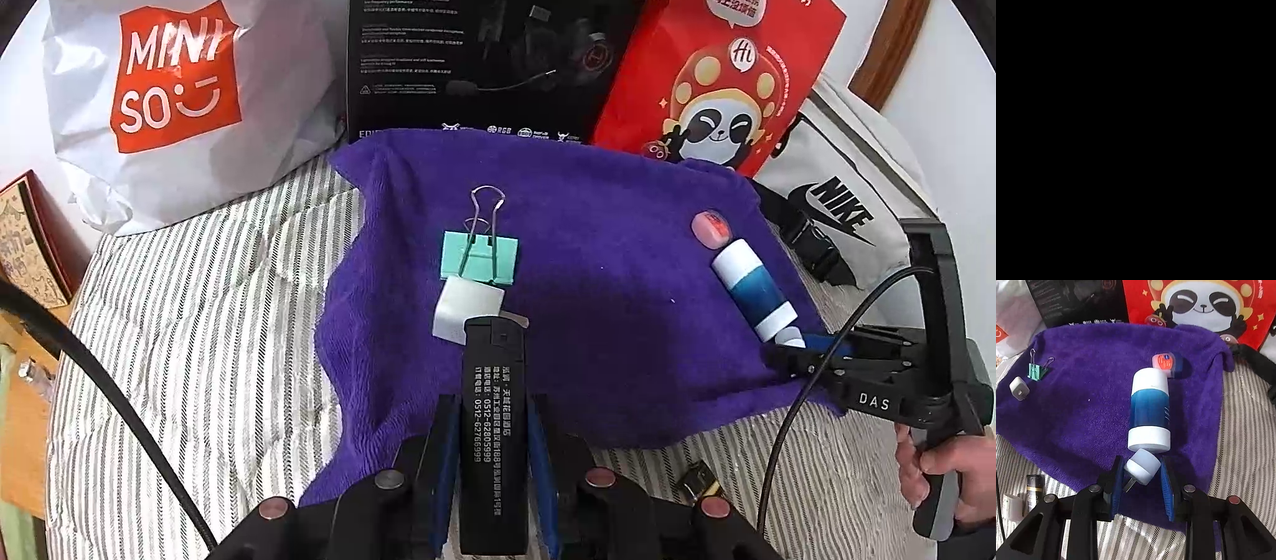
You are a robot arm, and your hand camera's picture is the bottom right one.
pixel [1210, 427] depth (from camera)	11.3 cm
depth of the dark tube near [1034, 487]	12.9 cm
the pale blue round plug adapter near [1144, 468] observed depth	11.1 cm
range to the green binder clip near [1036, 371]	19.8 cm
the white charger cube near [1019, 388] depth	17.9 cm
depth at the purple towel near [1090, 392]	17.8 cm
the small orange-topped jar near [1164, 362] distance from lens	16.0 cm
